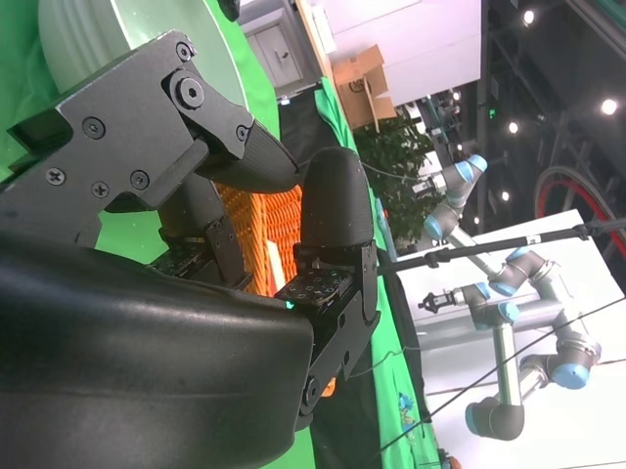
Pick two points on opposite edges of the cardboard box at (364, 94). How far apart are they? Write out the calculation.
True size ≈ 45.4 cm
Edges: (355, 56), (371, 122)
Size in pixels = √((371 - 355)² + (122 - 56)²) = 68 px
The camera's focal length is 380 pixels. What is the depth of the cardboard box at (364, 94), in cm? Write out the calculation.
Depth = focal length × true size / size in pixels = 380 × 45.4 / 68 = 253.7 cm
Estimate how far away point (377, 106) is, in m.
2.765
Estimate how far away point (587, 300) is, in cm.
188.4
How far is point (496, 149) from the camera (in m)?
6.010
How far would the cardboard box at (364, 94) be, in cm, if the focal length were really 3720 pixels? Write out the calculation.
Depth = focal length × true size / size in pixels = 3720 × 45.4 / 68 = 2483.6 cm
